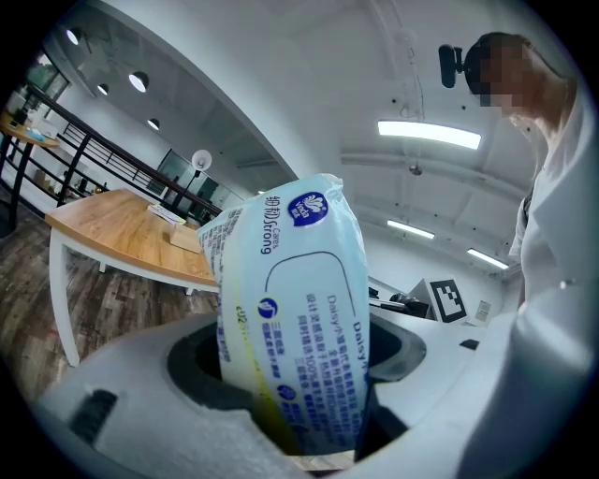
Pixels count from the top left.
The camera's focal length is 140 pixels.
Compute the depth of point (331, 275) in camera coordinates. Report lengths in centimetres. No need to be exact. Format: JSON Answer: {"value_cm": 6}
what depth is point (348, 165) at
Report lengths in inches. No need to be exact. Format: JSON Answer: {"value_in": 119}
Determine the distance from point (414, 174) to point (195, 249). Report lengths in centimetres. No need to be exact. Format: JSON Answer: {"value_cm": 264}
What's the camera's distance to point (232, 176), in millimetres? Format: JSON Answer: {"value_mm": 5908}
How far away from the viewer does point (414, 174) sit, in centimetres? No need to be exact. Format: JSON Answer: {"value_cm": 164}
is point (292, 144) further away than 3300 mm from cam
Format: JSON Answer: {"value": false}
